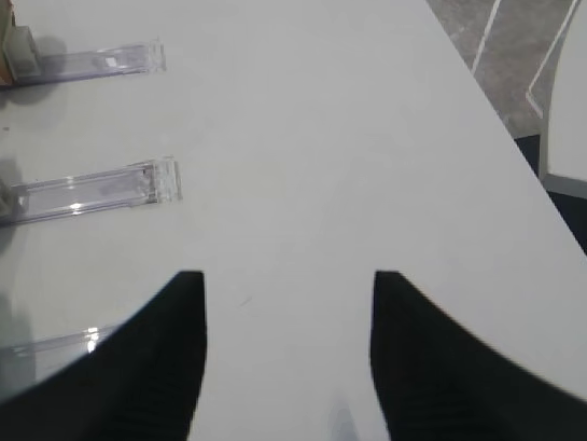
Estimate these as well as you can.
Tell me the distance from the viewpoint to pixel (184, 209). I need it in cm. That's 38.9 cm.
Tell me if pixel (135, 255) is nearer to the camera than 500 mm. yes
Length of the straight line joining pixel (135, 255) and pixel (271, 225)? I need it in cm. Around 9.8 cm, point to point.
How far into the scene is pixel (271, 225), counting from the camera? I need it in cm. 38.2 cm, roughly.
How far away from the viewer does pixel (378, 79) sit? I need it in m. Its depth is about 0.470 m.
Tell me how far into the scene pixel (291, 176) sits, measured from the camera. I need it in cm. It's 40.7 cm away.
